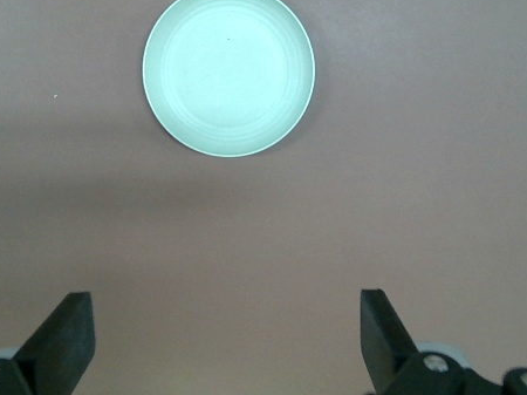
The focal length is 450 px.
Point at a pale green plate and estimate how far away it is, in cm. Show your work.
Position in the image: (228, 56)
Edges: (143, 70), (314, 70)
Size in pixels = 314 − 143 = 171 px
Physical size ≈ 22.7 cm
Distance from the camera = focal length × physical size / size in pixels = 450 × 22.7 / 171 = 59.7 cm
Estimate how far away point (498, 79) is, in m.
0.622
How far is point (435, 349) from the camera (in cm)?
68.2
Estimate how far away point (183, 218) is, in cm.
64.8
